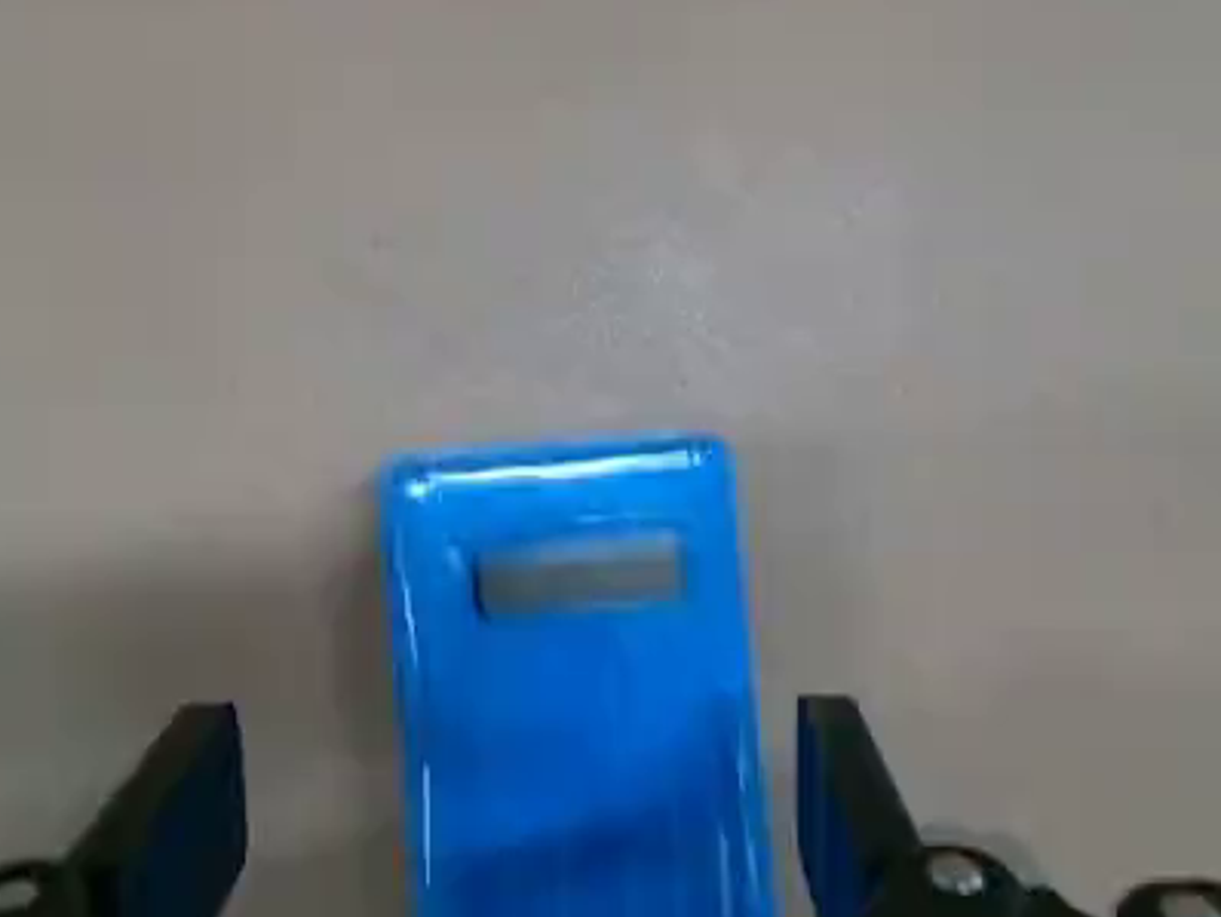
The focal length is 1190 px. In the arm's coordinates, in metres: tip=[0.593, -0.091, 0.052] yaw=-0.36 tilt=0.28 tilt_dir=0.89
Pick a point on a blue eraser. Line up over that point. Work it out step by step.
Blue eraser: at (584, 737)
Where the gripper would land: (526, 719)
Offset right in the picture ≈ 0.007 m
Offset up in the picture ≈ -0.003 m
Picture right, in the arm's axes = (cos(yaw), sin(yaw)) = (cos(-0.36), sin(-0.36)) = (0.936, -0.352)
Picture up, in the arm's axes = (-sin(yaw), cos(yaw)) = (0.352, 0.936)
Move = offset right · picture right + offset up · picture up = 0.007 · (0.936, -0.352) + (-0.003) · (0.352, 0.936) = (0.005, -0.005) m
New position = tip + move = (0.593, -0.091) + (0.005, -0.005) = (0.598, -0.096) m
Length of the move = √(0.005² + (-0.005)²) = 0.007 m
Lined up before moving (within 0.02 m)? 0.007 < 0.02, so yes
